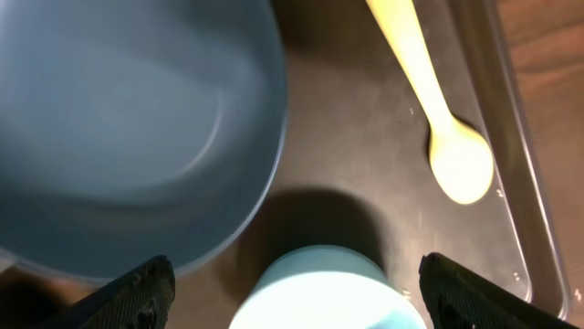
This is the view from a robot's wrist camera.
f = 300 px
Is the spoon located at the right of the gripper, in this picture? Write 1 for yes and 0 for no.
=> 1
Am I, at my fingertips, closer than 25 centimetres to the brown tray seen at 358,197? Write 1 for yes and 0 for no.
=> 1
What's the along-axis gap between the gripper tips and the spoon, in cm?
=> about 9.0 centimetres
